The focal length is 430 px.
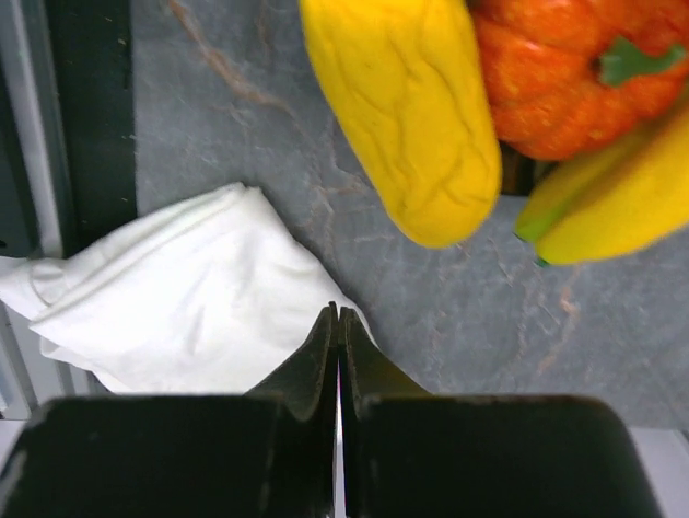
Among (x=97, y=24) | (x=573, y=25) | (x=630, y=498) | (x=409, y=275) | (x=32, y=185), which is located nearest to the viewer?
(x=630, y=498)

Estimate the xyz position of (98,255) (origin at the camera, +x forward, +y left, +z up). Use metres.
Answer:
(0.229, 0.133, 0.002)

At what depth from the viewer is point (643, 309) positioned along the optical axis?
33.0 cm

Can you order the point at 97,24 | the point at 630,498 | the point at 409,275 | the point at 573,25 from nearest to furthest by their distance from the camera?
the point at 630,498, the point at 573,25, the point at 97,24, the point at 409,275

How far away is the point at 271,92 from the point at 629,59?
135mm

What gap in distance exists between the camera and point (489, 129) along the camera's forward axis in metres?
0.135

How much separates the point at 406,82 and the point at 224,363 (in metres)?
0.211

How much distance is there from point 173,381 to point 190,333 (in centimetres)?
4.9

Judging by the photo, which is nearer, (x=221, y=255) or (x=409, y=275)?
(x=221, y=255)

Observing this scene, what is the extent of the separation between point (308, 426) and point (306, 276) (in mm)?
212

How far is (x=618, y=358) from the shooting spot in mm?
380

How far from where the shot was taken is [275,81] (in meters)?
0.188

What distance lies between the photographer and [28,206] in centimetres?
21.7

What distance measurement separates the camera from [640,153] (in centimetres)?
14.9

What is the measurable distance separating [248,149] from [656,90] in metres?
0.164

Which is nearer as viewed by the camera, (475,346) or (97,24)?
(97,24)

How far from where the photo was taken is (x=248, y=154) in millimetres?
211

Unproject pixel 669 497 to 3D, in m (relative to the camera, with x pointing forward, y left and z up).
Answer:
(0.492, -0.379, -0.278)

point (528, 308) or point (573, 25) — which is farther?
point (528, 308)

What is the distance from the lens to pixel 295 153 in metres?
0.213

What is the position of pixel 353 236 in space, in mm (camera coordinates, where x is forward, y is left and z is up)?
(253, -6, 14)

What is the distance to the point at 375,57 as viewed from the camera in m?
0.121

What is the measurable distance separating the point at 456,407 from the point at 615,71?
0.444 ft
